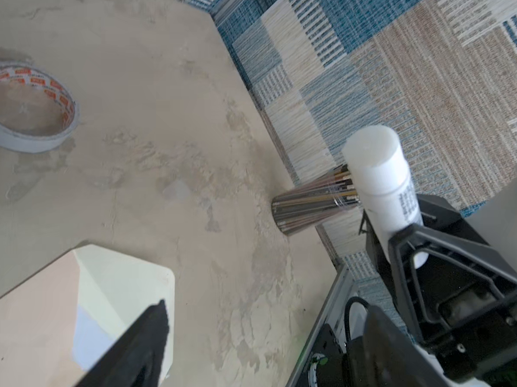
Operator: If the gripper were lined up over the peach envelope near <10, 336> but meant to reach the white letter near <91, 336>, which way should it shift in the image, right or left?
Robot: Right.
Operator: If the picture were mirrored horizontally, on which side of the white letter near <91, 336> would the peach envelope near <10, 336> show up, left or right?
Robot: Right.
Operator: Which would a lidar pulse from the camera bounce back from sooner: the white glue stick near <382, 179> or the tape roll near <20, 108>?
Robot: The white glue stick.
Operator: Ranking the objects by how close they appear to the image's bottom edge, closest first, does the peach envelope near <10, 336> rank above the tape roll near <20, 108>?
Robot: Yes.
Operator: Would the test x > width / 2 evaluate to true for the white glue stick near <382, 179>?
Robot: Yes.
